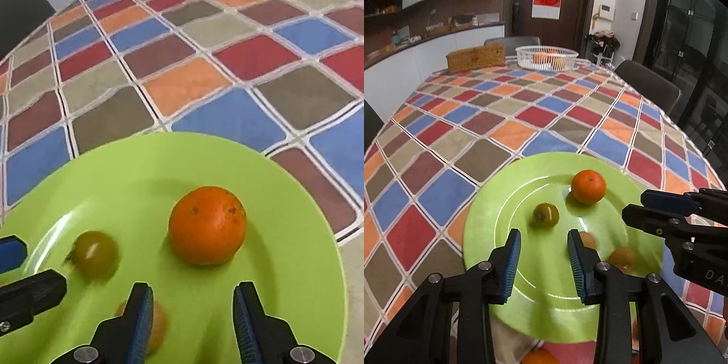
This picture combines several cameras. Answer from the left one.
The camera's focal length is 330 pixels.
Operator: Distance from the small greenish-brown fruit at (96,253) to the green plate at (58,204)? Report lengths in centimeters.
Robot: approximately 5.8 cm
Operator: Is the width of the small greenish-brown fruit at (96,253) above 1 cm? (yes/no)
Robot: yes
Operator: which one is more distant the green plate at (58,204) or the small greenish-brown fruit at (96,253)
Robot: the green plate
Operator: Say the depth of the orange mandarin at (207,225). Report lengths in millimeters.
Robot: approximately 156 mm
